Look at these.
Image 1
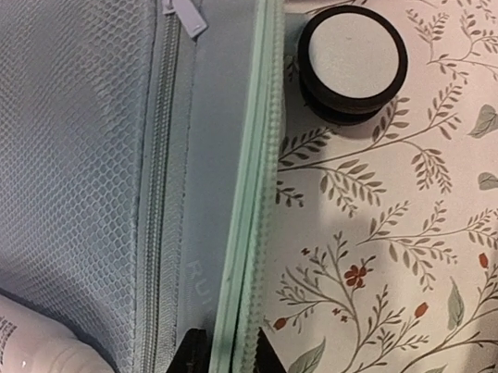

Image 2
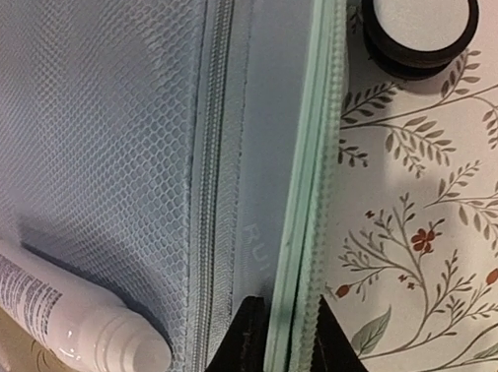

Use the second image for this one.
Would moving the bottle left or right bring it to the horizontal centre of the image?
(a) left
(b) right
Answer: (b)
